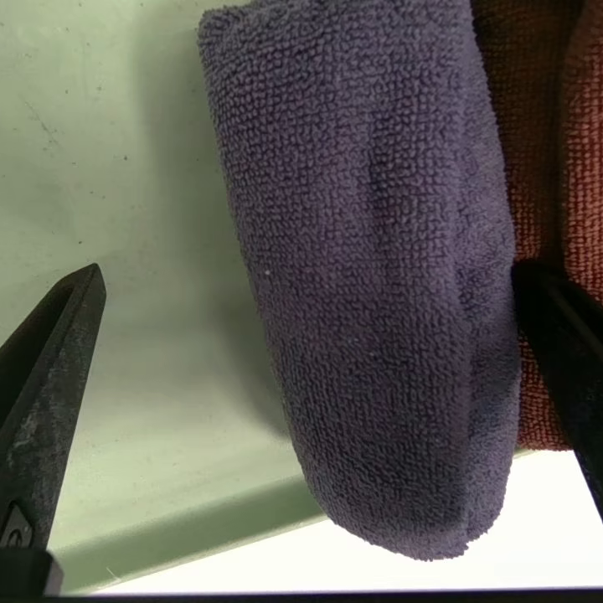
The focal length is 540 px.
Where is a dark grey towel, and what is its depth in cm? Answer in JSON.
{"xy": [364, 164], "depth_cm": 8.6}
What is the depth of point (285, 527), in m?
0.162
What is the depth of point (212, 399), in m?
0.151
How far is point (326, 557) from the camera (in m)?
0.179
